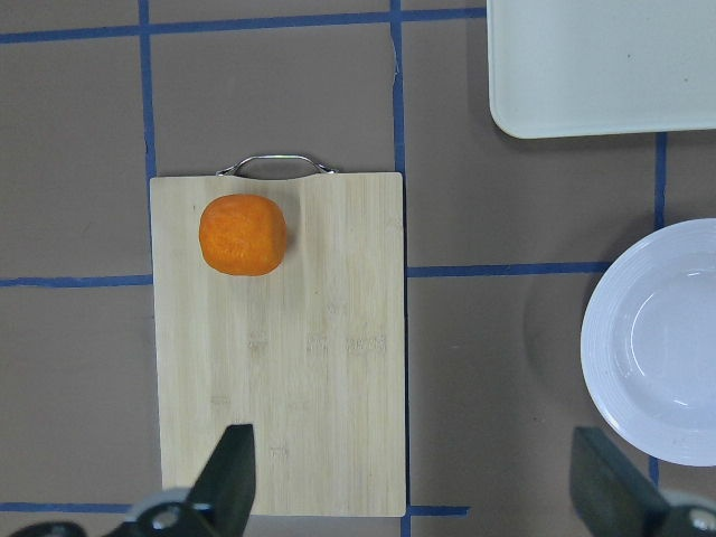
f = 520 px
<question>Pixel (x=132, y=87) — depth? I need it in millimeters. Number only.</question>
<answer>502</answer>
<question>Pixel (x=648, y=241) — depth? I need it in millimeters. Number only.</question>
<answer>457</answer>
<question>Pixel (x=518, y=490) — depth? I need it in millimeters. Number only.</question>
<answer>513</answer>
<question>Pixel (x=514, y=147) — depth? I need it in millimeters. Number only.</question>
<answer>487</answer>
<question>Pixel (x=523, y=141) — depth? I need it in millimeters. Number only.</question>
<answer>486</answer>
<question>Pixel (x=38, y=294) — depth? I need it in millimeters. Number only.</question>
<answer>524</answer>
